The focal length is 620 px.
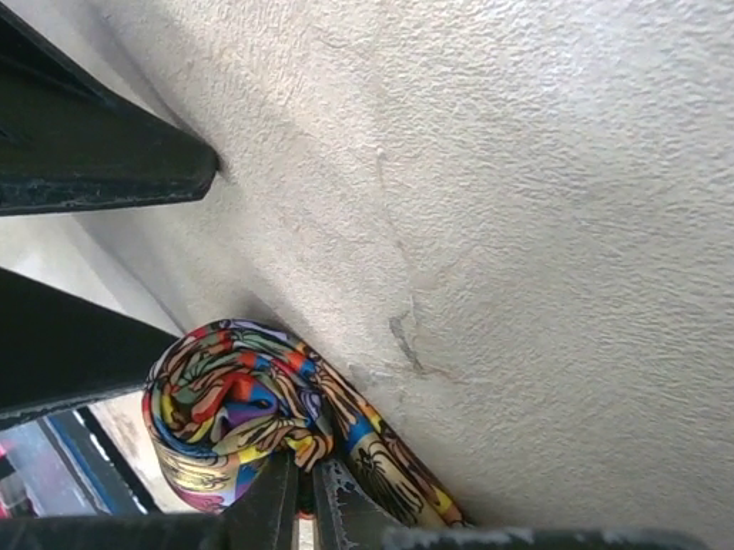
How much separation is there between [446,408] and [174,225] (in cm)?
8.9

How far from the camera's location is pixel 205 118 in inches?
5.08

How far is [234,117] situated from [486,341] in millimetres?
65

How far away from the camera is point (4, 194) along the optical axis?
108 millimetres

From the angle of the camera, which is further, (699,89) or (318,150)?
(318,150)

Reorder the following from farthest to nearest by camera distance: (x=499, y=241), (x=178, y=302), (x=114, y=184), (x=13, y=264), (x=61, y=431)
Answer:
(x=61, y=431) > (x=13, y=264) > (x=178, y=302) > (x=114, y=184) > (x=499, y=241)

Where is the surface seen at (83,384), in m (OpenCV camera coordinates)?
(-0.079, 0.030, 0.164)

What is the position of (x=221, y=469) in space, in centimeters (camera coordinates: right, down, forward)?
(-3.1, 4.2, 13.0)

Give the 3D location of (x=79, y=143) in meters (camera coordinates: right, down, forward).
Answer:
(-0.056, -0.026, 0.117)

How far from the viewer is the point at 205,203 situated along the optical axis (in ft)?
0.473

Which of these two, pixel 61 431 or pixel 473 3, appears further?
pixel 61 431

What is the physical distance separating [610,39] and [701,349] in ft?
0.124

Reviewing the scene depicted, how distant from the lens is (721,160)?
2.62 inches

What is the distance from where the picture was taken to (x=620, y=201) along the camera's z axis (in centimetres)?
7.6

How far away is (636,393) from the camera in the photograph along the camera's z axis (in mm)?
86

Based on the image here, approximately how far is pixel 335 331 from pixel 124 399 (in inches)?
7.29

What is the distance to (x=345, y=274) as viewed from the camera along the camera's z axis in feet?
0.390

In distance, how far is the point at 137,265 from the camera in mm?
192

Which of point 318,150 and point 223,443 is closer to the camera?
point 318,150

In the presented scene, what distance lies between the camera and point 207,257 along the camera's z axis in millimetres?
157

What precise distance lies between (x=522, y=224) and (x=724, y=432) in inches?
1.42

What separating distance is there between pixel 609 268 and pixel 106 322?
0.485ft

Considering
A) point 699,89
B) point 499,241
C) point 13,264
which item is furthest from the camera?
point 13,264
